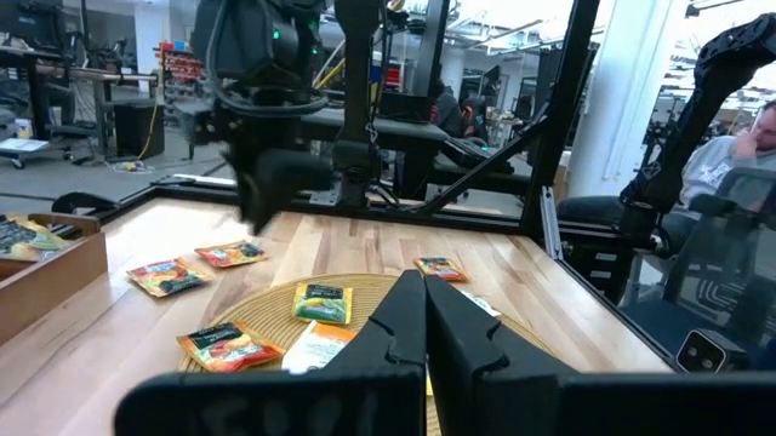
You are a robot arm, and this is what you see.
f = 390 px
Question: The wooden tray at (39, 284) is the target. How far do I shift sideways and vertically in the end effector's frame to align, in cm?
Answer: left 34.4 cm and down 12.5 cm

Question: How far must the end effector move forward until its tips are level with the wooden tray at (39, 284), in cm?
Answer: 22.7 cm

